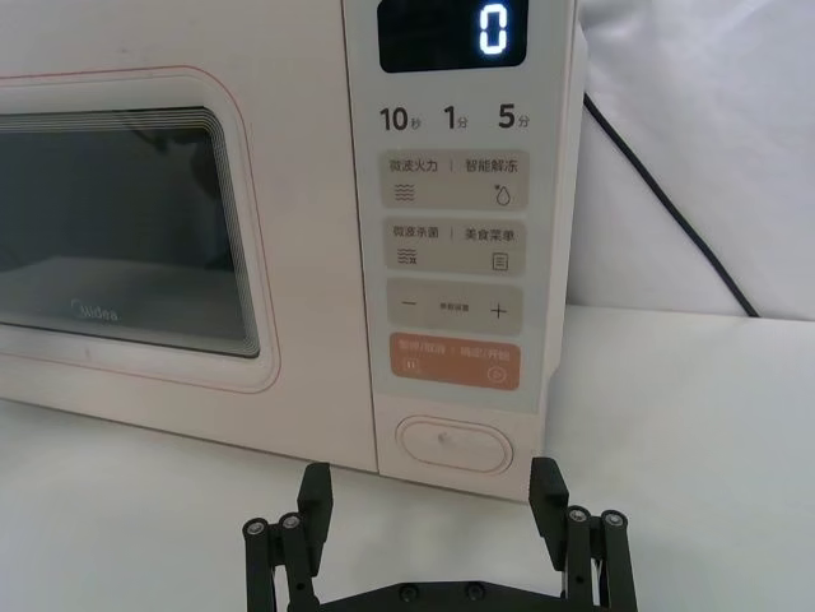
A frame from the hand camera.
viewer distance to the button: 24.7 centimeters
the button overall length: 5.8 centimeters
